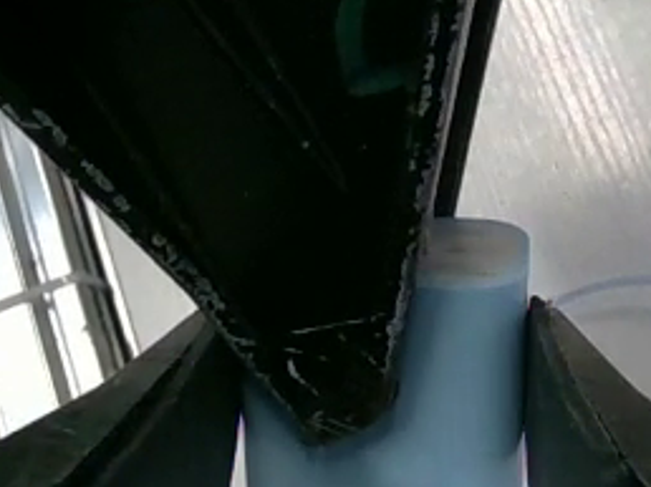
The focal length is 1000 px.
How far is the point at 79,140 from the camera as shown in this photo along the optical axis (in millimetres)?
115

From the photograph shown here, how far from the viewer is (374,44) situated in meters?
0.109

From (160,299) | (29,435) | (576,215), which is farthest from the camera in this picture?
(160,299)

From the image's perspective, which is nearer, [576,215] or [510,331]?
[510,331]

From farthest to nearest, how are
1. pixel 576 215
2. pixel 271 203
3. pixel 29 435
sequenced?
pixel 576 215
pixel 271 203
pixel 29 435

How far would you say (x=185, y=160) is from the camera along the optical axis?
117 mm

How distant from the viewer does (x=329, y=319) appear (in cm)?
12.4

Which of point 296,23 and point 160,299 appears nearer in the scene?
point 296,23

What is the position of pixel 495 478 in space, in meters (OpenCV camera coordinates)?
(0.024, 0.033, 0.140)

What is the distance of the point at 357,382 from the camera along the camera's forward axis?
12.8 centimetres

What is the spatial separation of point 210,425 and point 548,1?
0.854 ft

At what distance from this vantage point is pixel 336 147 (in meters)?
0.114

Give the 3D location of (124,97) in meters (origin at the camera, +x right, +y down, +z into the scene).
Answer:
(-0.022, -0.017, 0.114)

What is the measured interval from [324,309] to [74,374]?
25.1cm

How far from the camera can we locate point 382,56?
0.359 ft

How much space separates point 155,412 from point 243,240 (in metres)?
0.026

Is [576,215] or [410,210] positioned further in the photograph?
[576,215]

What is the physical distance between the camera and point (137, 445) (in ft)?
0.316

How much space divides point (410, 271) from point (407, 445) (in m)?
0.030

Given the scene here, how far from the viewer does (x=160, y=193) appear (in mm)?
119

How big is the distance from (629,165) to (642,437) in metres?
0.251

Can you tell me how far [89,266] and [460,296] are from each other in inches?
9.99

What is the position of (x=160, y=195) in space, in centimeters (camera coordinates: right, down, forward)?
(-1.9, -0.6, 11.9)
